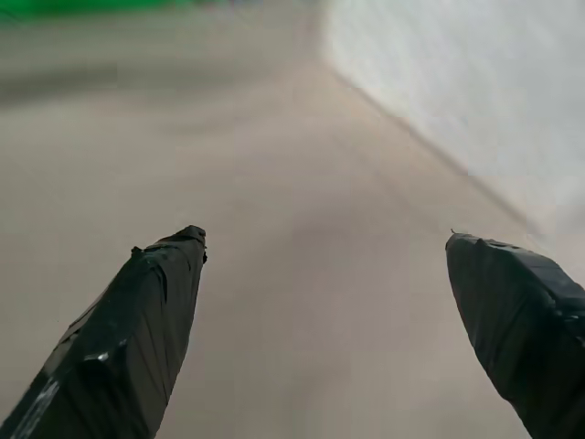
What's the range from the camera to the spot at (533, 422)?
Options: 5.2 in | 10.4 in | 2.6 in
2.6 in

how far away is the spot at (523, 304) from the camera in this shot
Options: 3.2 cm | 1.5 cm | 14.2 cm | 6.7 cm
6.7 cm

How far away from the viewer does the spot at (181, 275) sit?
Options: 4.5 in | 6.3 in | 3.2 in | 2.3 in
3.2 in

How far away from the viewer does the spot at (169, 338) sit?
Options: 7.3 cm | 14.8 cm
7.3 cm

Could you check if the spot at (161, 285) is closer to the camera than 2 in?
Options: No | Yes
No

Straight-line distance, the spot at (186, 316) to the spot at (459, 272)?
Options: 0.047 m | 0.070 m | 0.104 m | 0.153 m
0.070 m

